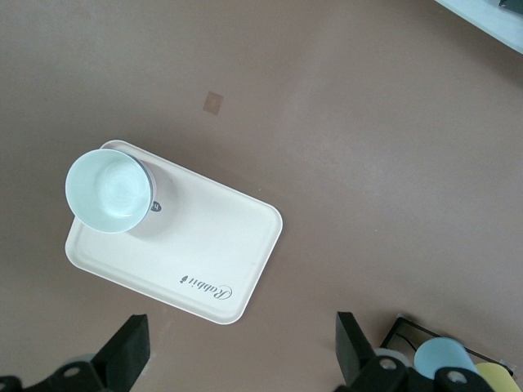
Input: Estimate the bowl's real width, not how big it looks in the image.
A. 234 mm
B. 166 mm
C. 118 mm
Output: C
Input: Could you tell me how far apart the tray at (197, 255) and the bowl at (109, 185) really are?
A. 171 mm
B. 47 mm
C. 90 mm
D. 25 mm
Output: A
